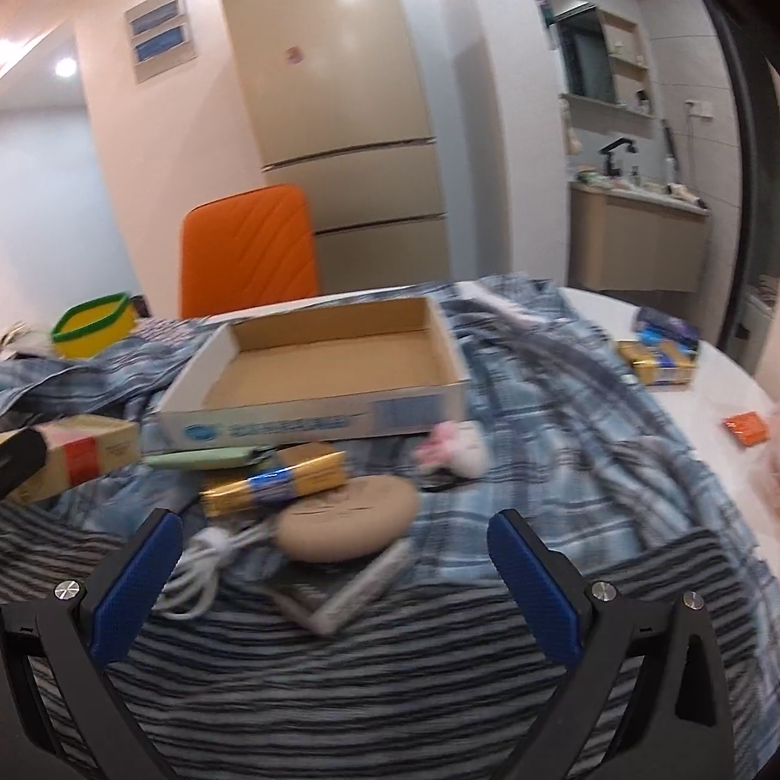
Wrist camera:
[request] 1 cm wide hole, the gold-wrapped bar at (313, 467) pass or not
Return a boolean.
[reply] false
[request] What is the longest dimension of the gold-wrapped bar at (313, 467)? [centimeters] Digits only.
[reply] 8.8
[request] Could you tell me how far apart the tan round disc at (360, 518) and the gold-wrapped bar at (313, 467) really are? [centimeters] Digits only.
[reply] 5.0
